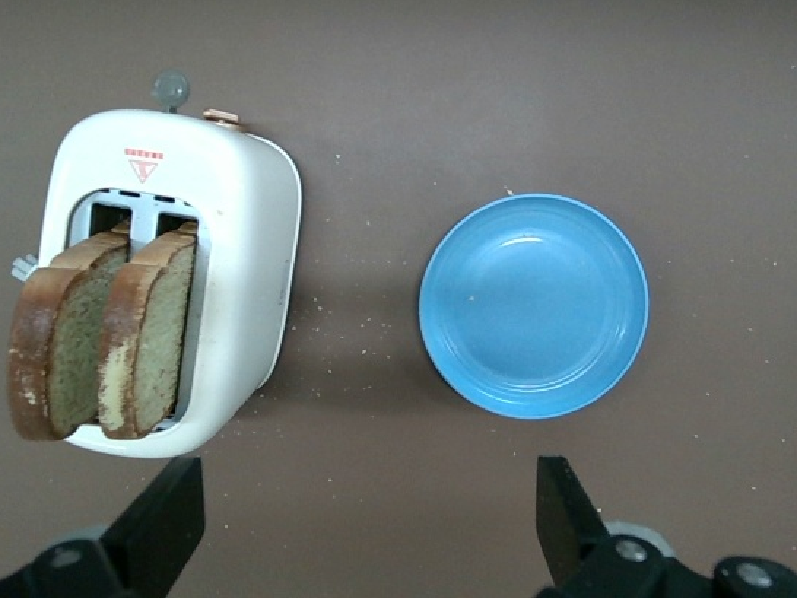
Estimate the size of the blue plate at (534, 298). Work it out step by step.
Physical size: about 19.7 cm
Edges: (419, 306), (647, 306)
Apparent size = 647 - 419 = 228 px
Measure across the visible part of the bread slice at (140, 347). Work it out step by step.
Physical size: about 10.7 cm
Edges: (128, 438), (155, 239)
Apparent size = sqrt((155 - 128)^2 + (438 - 239)^2) = 201 px
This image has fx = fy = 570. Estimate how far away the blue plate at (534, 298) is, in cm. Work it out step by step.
Distance = focal length * physical size / apparent size = 570 * 19.7 / 228 = 49.2 cm
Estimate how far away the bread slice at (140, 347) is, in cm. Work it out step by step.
Distance = focal length * physical size / apparent size = 570 * 10.7 / 201 = 30.3 cm
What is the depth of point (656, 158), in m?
0.501
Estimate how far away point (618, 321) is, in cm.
50.0
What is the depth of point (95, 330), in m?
0.327
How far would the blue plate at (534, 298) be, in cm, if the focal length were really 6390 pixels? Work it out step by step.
Distance = focal length * physical size / apparent size = 6390 * 19.7 / 228 = 552.1 cm
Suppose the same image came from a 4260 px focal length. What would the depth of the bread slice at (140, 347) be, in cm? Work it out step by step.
Distance = focal length * physical size / apparent size = 4260 * 10.7 / 201 = 226.8 cm
